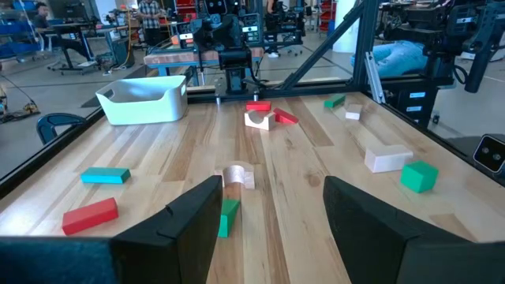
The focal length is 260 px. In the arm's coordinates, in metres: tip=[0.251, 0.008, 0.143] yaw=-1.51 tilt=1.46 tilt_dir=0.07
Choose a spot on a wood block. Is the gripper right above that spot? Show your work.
Wood block: pixel (387, 158)
Going straight down, the gripper lands: below the image
Error right in the image ≈ 0.182 m
Error up in the image ≈ 0.249 m
Image right, in the arm's axes = (cos(yaw), sin(yaw)) = (cos(-1.51), sin(-1.51)) = (0.061, -0.998)
Image up, in the arm's axes = (-sin(yaw), cos(yaw)) = (0.998, 0.061)
Move = error right · image right + error up · image up = 0.182 · (0.061, -0.998) + 0.249 · (0.998, 0.061) = (0.260, -0.166) m
Goal = tip + move = (0.251, 0.008) + (0.260, -0.166) = (0.511, -0.158) m
Distance to move = √(0.260² + (-0.166)²) = 0.308 m
Lined up (within 0.02 m)? 0.308 ≥ 0.02, so no
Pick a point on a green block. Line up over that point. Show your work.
Green block: pixel (420, 173)
Going straight down, the gripper lands: below the image
Error right in the image ≈ 0.206 m
Error up in the image ≈ 0.201 m
Image right, in the arm's axes = (cos(yaw), sin(yaw)) = (cos(-1.51), sin(-1.51)) = (0.061, -0.998)
Image up, in the arm's axes = (-sin(yaw), cos(yaw)) = (0.998, 0.061)
Move = error right · image right + error up · image up = 0.206 · (0.061, -0.998) + 0.201 · (0.998, 0.061) = (0.213, -0.193) m
Goal = tip + move = (0.251, 0.008) + (0.213, -0.193) = (0.464, -0.185) m
Distance to move = √(0.213² + (-0.193)²) = 0.287 m
Lined up before the move (within 0.02 m)? 0.287 ≥ 0.02, so no
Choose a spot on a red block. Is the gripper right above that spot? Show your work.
Red block: pixel (83, 218)
Going straight down, the gripper lands: below the image
Error right in the image ≈ -0.237 m
Error up in the image ≈ 0.155 m
Image right, in the arm's axes = (cos(yaw), sin(yaw)) = (cos(-1.51), sin(-1.51)) = (0.061, -0.998)
Image up, in the arm's axes = (-sin(yaw), cos(yaw)) = (0.998, 0.061)
Move = error right · image right + error up · image up = -0.237 · (0.061, -0.998) + 0.155 · (0.998, 0.061) = (0.140, 0.246) m
Goal = tip + move = (0.251, 0.008) + (0.140, 0.246) = (0.391, 0.254) m
Distance to move = √(0.140² + 0.246²) = 0.283 m
Lined up (within 0.02 m)? 0.283 ≥ 0.02, so no
